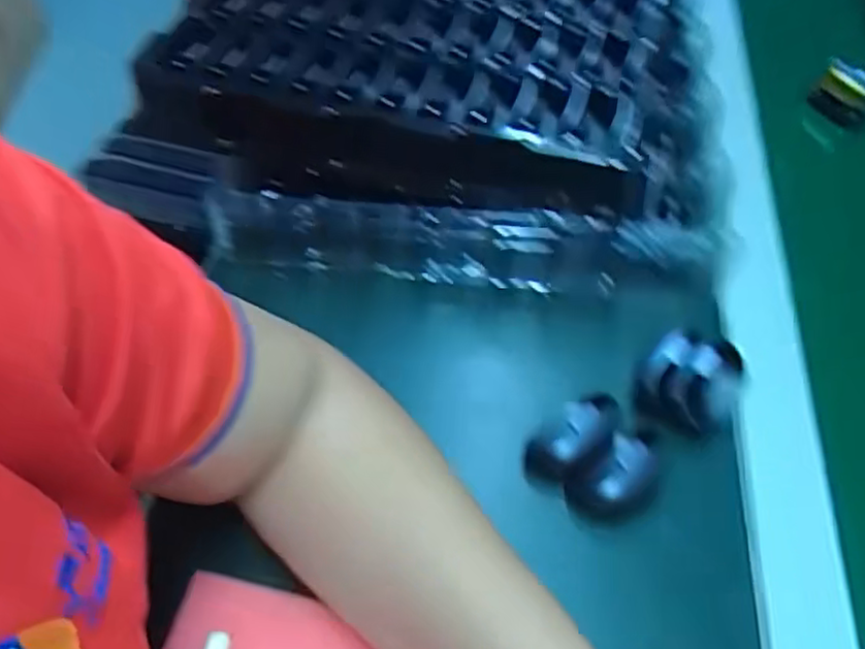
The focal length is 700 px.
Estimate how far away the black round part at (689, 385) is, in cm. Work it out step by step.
Edge pixels: (633, 382), (744, 382)
Physical size ≈ 6.4 cm
Size in pixels = 744 − 633 = 111 px
Distance from the camera = focal length × physical size ÷ size in pixels = 700 × 6.4 ÷ 111 = 40.4 cm
